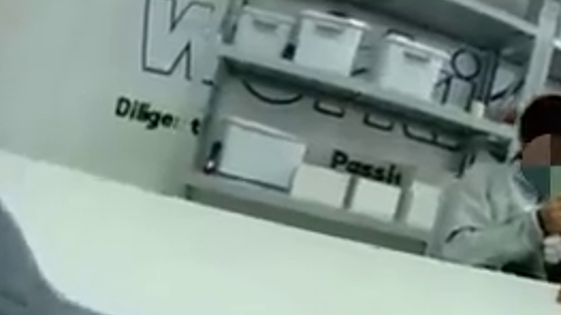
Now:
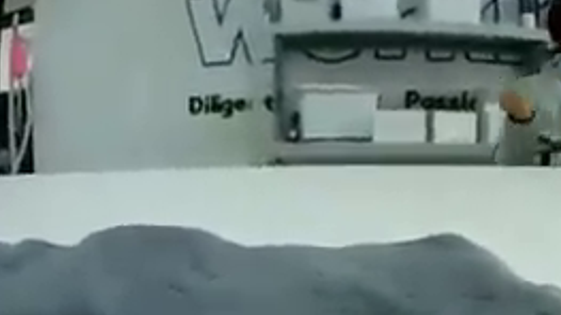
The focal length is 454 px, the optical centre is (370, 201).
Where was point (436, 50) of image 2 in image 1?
[376, 116]
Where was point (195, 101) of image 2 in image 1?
[123, 102]
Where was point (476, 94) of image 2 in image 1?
[403, 170]
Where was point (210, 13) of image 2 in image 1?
[165, 17]
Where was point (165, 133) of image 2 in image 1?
[88, 128]
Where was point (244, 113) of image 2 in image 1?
[168, 130]
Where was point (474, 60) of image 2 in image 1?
[411, 136]
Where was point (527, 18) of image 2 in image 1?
[476, 105]
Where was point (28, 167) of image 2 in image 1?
out of view
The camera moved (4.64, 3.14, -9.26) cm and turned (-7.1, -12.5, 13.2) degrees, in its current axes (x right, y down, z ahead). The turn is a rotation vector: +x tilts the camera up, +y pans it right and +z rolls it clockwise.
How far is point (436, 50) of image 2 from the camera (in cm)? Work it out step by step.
Same point in image 1: (376, 116)
Lens distortion: too large to triangulate
Depth by eye ≈ 255.4 cm
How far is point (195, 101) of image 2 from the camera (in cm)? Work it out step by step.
Same point in image 1: (123, 102)
Lens distortion: too large to triangulate
Depth by eye ≈ 257.3 cm
